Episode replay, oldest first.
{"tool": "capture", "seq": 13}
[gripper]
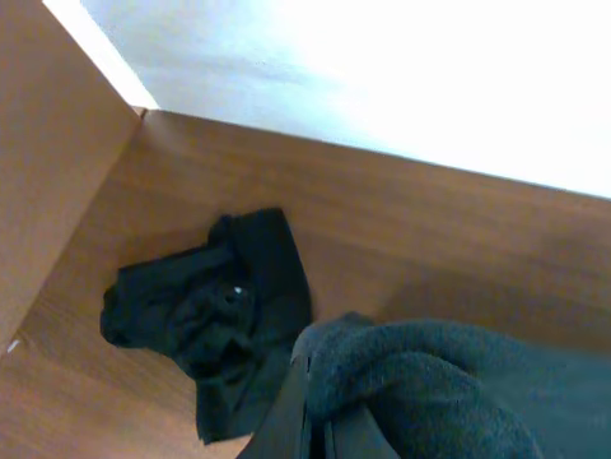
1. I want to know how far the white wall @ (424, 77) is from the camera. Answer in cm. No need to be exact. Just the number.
45
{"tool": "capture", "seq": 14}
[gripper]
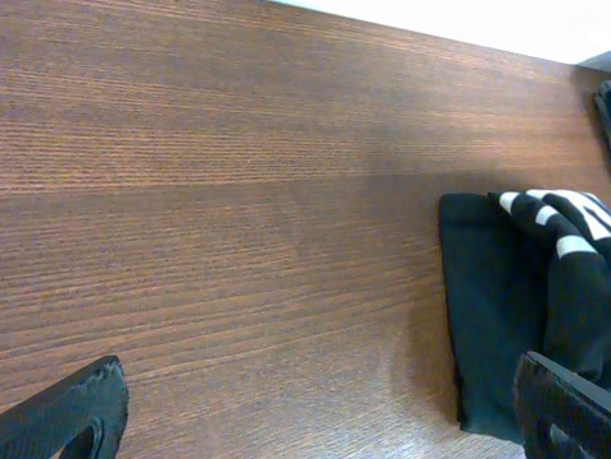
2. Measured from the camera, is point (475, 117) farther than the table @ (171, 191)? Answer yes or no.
yes
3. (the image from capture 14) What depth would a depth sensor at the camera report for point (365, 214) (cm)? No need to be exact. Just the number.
31
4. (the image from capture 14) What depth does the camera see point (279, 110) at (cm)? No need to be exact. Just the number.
30
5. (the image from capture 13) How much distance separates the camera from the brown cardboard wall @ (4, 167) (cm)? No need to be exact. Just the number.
53
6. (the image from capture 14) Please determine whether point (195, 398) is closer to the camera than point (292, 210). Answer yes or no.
yes
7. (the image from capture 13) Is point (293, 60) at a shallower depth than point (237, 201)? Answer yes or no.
yes
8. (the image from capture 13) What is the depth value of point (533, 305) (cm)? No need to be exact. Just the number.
48
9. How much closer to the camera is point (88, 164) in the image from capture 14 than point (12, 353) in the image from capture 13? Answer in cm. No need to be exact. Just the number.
36
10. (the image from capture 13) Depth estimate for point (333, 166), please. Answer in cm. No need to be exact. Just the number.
62
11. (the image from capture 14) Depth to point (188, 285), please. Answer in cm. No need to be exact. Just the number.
23
